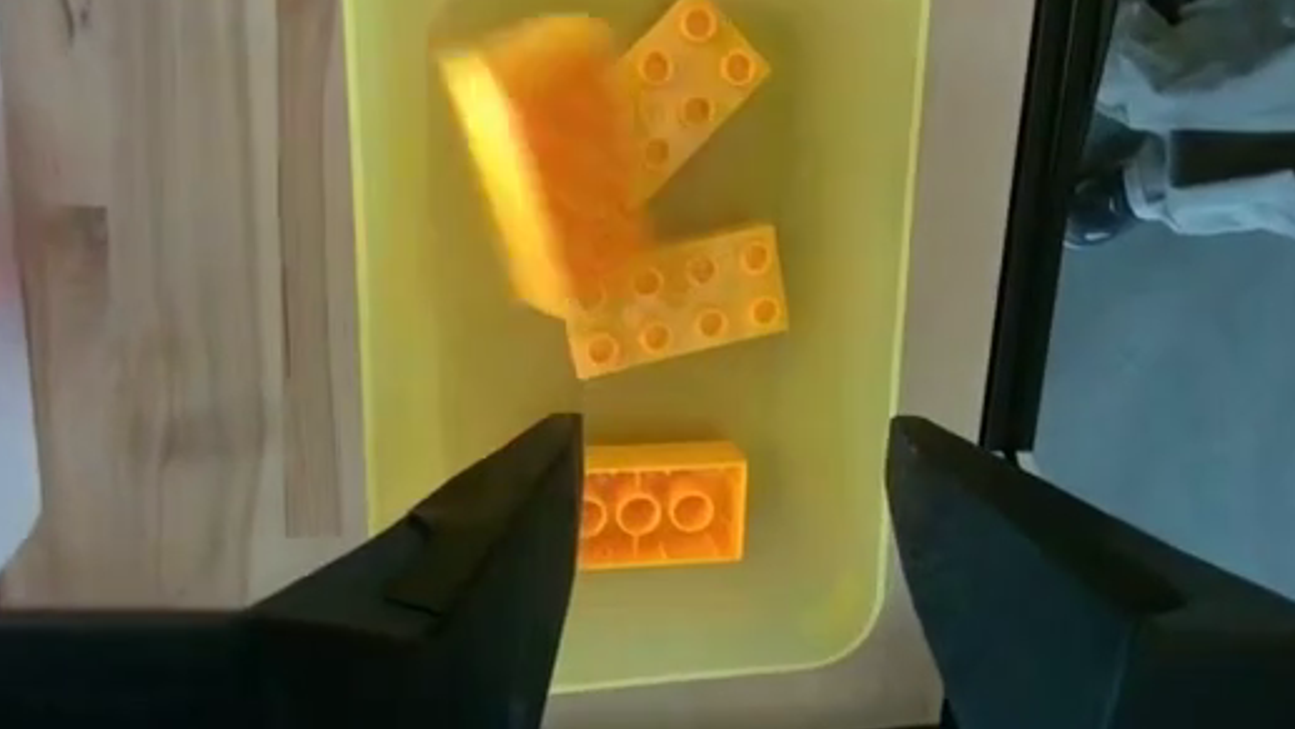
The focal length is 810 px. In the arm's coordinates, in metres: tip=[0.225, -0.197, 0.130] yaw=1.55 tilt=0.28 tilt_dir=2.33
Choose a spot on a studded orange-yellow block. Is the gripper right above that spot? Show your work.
Studded orange-yellow block: at (695, 66)
Where the gripper would land: (624, 316)
Offset right in the image ≈ 0.020 m
Offset up in the image ≈ 0.069 m
Image right, in the arm's axes = (cos(yaw), sin(yaw)) = (cos(1.55), sin(1.55)) = (0.021, 1.000)
Image up, in the arm's axes = (-sin(yaw), cos(yaw)) = (-1.000, 0.021)
Move = offset right × image right + offset up × image up = 0.020 × (0.021, 1.000) + 0.069 × (-1.000, 0.021) = (-0.069, 0.021) m
Goal = tip + move = (0.225, -0.197) + (-0.069, 0.021) = (0.156, -0.176) m
Length of the move = √((-0.069)² + 0.021²) = 0.072 m
Lined up (within 0.02 m)? 0.072 ≥ 0.02, so no
